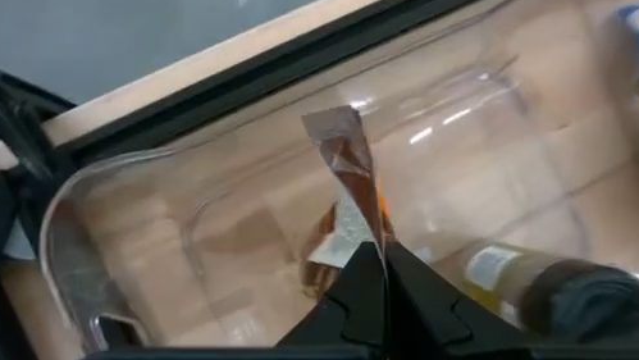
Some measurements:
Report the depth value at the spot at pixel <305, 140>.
251 mm
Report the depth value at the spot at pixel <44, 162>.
215 mm
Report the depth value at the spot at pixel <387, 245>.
102 mm
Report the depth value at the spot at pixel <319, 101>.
252 mm
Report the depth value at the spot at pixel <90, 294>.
233 mm
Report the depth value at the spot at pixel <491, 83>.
254 mm
